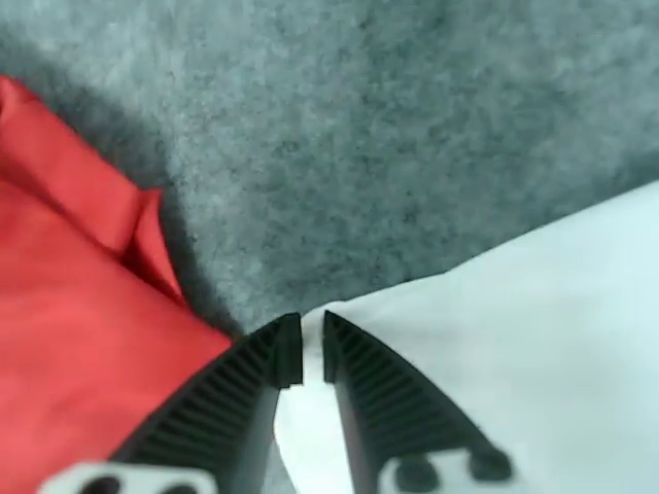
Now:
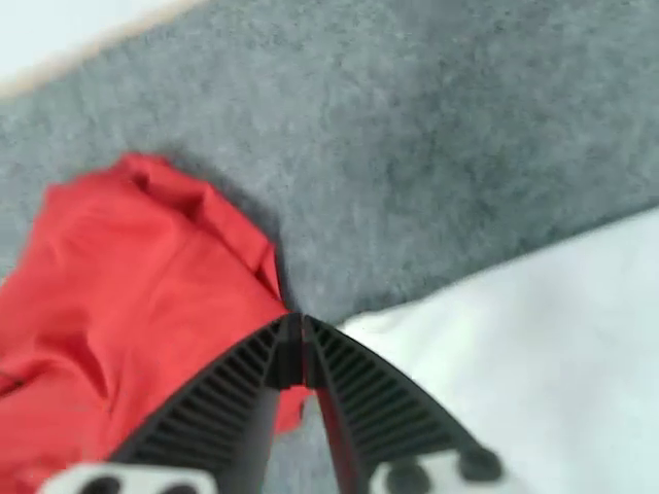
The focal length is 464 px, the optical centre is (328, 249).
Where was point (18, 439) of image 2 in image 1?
out of view
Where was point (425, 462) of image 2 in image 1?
on the gripper
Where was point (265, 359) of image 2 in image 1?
on the gripper
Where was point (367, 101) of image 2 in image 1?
out of view
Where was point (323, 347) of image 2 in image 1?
on the gripper
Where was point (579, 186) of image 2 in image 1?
out of view
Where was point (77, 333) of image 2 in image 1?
out of view
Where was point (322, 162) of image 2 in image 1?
[233, 21]
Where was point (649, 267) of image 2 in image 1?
out of view
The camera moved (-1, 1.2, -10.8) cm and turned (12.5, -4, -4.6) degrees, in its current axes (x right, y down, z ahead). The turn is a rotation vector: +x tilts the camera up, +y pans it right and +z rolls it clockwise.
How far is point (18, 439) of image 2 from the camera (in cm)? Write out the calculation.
In image 1: out of view, so can't triangulate
Depth: about 22.7 cm
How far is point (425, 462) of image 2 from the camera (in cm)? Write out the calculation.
In image 1: it moves with the camera, so can't triangulate
Depth: about 7.6 cm
